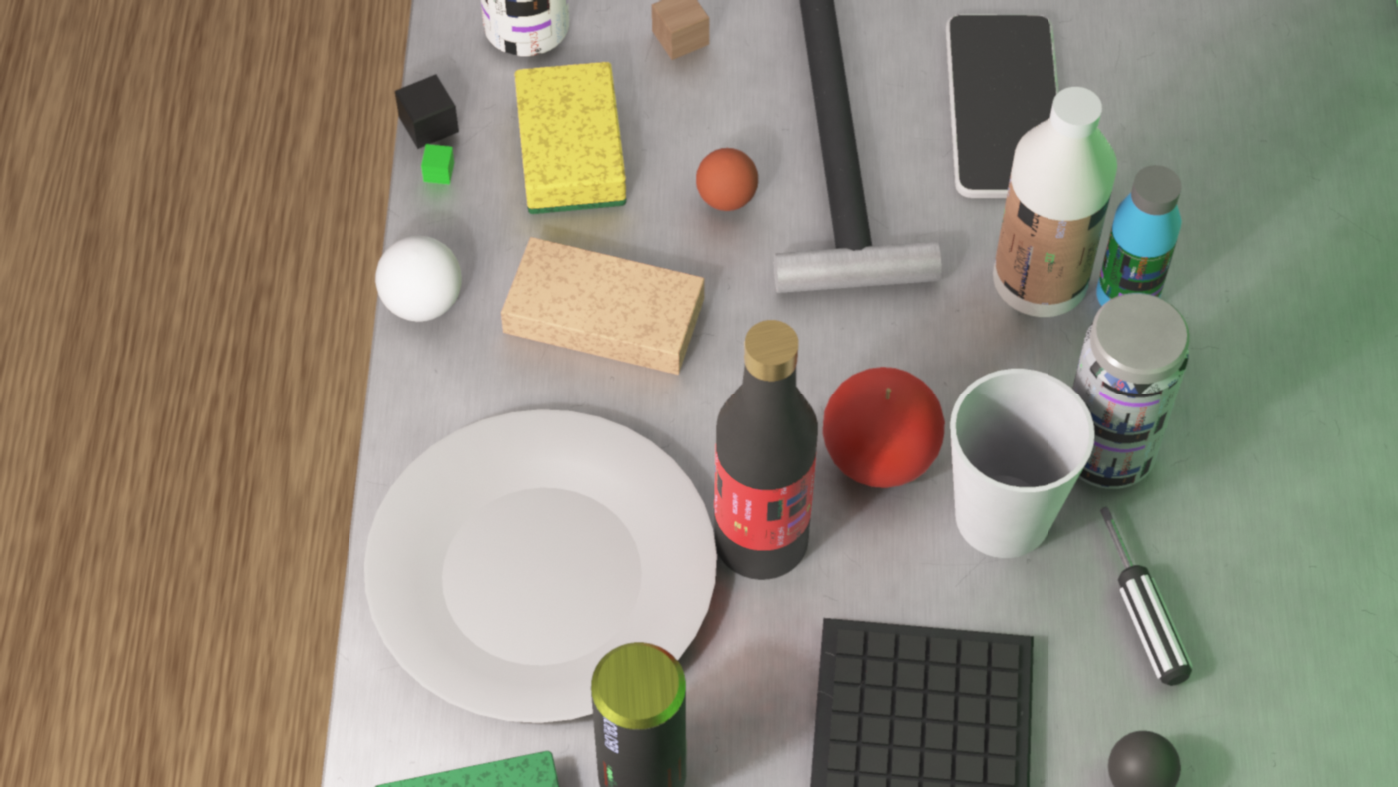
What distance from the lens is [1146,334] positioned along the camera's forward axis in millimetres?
1476

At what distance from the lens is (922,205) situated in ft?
5.583

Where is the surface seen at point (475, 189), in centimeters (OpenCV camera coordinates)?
(-15.5, -14.2, 170.8)

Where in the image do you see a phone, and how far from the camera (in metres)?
(997,93), 1.743 metres

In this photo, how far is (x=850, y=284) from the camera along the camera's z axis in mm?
1652

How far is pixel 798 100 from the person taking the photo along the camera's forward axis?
174.9 centimetres

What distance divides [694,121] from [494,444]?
30.4cm

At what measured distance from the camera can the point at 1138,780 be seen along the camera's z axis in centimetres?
144.2

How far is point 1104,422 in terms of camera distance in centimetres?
151.5

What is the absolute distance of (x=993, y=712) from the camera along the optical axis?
1484mm

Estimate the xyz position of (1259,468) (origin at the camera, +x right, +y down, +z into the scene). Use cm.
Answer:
(36.3, 4.9, 159.3)

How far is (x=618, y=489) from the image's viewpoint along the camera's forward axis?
1573mm

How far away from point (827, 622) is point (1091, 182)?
0.321 meters

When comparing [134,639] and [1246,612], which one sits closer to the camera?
[1246,612]

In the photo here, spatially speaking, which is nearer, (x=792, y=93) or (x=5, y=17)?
(x=792, y=93)

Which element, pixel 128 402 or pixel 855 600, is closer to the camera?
pixel 855 600

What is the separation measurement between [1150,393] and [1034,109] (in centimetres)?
32.8

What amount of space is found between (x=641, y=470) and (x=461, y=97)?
34.2 centimetres
